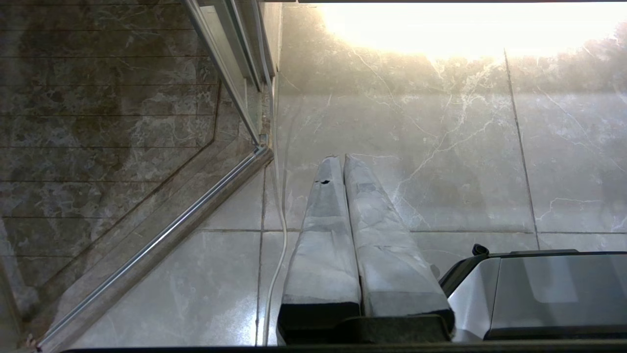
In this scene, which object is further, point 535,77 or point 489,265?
point 535,77

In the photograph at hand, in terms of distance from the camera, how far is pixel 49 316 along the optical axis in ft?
1.881

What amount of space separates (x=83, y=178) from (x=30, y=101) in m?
0.229

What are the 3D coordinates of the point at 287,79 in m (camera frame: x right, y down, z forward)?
(-0.054, -0.221, 0.720)

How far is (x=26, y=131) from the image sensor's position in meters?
0.671

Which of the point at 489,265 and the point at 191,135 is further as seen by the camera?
the point at 191,135

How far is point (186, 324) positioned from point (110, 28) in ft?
2.248

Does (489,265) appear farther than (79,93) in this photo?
No

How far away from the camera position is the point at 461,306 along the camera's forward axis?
14.74 inches

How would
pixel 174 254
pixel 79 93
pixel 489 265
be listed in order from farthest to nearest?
pixel 79 93 → pixel 174 254 → pixel 489 265

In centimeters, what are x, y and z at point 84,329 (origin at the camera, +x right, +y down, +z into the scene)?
(-41.3, 27.8, 57.4)

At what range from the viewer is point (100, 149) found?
0.656 m

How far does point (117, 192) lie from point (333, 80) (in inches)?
20.10

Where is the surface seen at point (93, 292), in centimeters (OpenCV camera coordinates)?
(-40.3, 21.4, 58.4)

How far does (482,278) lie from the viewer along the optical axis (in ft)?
1.269

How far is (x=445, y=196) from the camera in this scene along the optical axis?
65.7cm

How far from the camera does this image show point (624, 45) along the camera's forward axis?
75.6cm

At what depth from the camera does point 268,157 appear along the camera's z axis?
0.667m

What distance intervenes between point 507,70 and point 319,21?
0.456 m

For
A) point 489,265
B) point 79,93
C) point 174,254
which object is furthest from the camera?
point 79,93

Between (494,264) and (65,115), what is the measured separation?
84.3 centimetres

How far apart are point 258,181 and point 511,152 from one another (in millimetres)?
547

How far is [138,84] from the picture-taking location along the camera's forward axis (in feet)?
2.305
